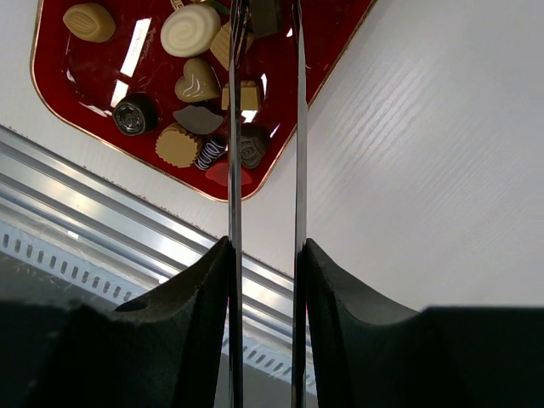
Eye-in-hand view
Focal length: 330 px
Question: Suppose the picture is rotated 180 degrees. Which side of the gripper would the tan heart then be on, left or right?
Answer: Right.

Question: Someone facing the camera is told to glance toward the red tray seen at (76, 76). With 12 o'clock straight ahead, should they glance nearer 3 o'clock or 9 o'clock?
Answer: 3 o'clock.

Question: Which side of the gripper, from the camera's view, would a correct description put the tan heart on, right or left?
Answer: Left.

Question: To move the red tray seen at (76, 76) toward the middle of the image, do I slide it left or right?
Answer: Right.

